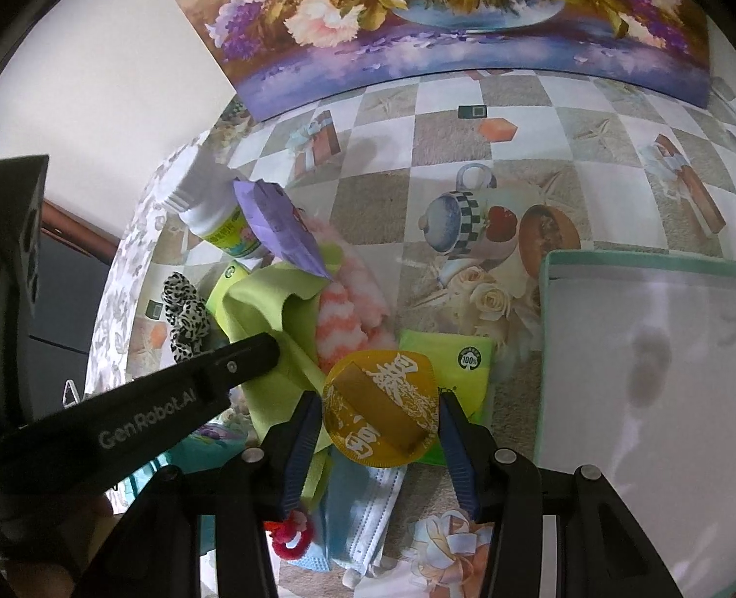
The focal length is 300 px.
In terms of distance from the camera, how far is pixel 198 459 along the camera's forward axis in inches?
4.77

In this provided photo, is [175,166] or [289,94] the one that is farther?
[289,94]

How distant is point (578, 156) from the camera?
160 mm

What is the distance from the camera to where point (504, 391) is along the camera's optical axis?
14.1 centimetres

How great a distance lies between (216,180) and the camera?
177 millimetres

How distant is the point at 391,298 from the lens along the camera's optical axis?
186mm

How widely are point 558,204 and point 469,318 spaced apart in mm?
98

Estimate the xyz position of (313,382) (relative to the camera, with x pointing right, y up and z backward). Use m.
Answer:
(-0.026, -0.039, -0.136)

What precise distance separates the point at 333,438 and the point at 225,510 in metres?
0.067

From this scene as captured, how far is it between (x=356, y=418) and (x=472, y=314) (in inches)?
3.51

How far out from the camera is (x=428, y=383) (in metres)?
0.115

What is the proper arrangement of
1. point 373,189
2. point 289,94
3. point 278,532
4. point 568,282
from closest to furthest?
point 278,532, point 568,282, point 373,189, point 289,94

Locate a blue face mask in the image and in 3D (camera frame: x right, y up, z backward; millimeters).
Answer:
(365, 517), at (-2, -113, -126)

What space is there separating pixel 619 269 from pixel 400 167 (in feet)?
0.558

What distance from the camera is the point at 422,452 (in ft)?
0.351

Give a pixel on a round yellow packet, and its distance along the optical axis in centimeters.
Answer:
(382, 410), 11.2 centimeters

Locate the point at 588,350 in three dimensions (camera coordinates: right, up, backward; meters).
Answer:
(0.116, -0.025, -0.125)

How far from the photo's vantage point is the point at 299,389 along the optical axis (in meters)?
0.137

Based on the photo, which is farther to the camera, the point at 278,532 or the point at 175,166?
the point at 175,166
